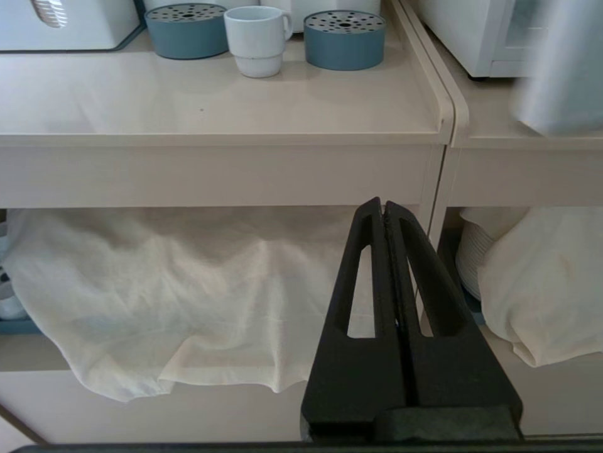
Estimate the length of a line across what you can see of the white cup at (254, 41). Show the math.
Real span ~ 7.9 cm
Edge pixels: (229, 45), (290, 37)
Apparent span = sqrt((290 - 229)**2 + (45 - 37)**2) = 62 px
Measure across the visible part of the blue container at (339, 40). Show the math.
Real span ~ 10.9 cm
Edge pixels: (304, 40), (384, 40)
Apparent span = 384 - 304 = 80 px
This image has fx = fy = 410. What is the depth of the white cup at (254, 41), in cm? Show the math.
Depth = focal length * real span / apparent span = 410 * 7.9 / 62 = 52.2 cm
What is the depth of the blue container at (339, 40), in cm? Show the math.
Depth = focal length * real span / apparent span = 410 * 10.9 / 80 = 55.9 cm
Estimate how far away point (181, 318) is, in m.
0.76
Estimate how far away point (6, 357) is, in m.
0.77
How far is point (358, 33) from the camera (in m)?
0.54
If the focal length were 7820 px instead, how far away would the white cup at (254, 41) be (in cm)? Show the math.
Depth = focal length * real span / apparent span = 7820 * 7.9 / 62 = 996.4 cm
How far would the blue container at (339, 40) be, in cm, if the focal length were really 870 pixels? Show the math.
Depth = focal length * real span / apparent span = 870 * 10.9 / 80 = 118.5 cm
